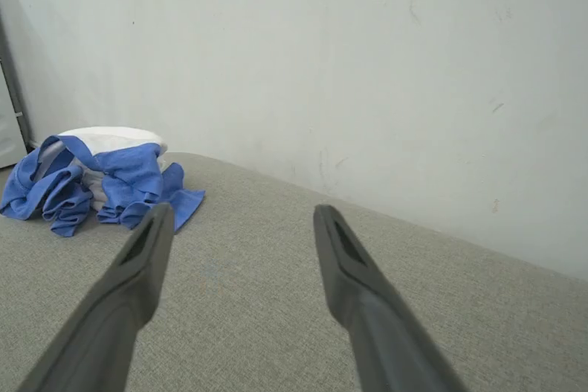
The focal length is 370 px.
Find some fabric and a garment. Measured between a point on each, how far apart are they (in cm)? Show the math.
Fabric: pixel (583, 364), depth ≈ 24.1 cm
Garment: pixel (47, 189), depth ≈ 41.1 cm
Gap in the image plane ≈ 46.6 cm
Depth gap = 41.1 - 24.1 = 17.0 cm
Distance = √(gap in the image plane² + depth gap²) = √(46.6² + 17.0²) = 49.6 cm
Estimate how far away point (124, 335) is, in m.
0.076
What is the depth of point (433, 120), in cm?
48.9
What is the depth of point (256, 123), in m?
0.710
